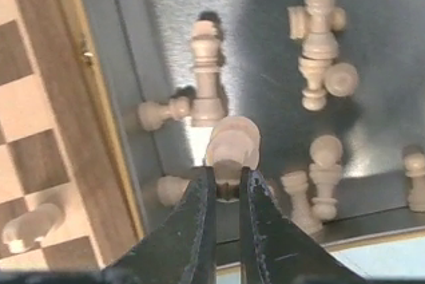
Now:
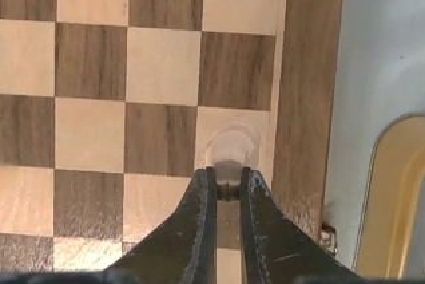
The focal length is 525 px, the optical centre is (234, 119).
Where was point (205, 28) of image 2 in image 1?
out of view
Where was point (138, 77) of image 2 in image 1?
out of view
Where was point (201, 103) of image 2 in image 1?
out of view
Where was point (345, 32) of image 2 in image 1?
out of view
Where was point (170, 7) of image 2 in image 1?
out of view
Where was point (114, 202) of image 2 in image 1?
out of view
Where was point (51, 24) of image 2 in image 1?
out of view
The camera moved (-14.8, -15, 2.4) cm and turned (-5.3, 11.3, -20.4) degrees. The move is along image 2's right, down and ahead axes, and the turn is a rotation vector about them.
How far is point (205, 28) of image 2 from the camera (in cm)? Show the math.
Same point in image 1: out of view, so can't triangulate
Depth ≈ 20.9 cm
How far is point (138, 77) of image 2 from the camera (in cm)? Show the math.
Same point in image 1: out of view, so can't triangulate
Depth ≈ 21.3 cm
